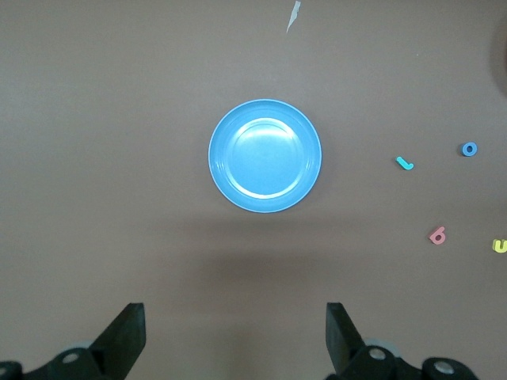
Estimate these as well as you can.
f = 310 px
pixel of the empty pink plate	not in this picture
